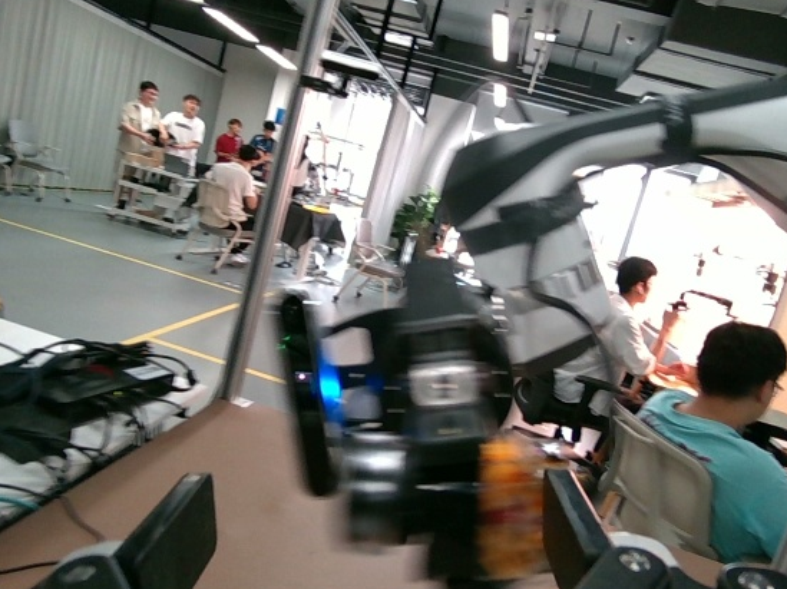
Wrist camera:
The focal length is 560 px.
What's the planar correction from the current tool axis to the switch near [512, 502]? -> 4.8 cm to the right, 3.4 cm down
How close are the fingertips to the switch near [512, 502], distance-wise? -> 7.8 cm
